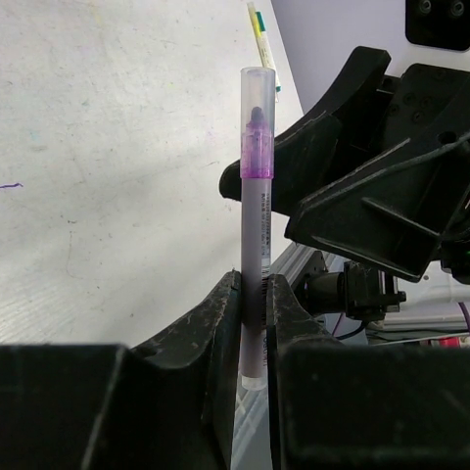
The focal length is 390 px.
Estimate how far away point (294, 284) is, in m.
0.57
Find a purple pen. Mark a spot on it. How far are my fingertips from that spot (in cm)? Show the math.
Where the fingertips would meet: pixel (255, 282), depth ~ 14.9 cm
Purple pen: pixel (256, 255), depth ~ 13.8 cm
Ahead = object depth - fingertip depth = 13.8 - 14.9 = -1.1 cm
Right of the fingertips ~ 0.0 cm
Down from the fingertips ~ -1.1 cm
Total distance = sqrt(ahead**2 + right**2 + down**2) = sqrt((-1.1)**2 + 0.0**2 + (-1.1)**2) = 1.6 cm
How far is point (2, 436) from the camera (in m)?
0.03
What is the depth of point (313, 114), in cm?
19.5
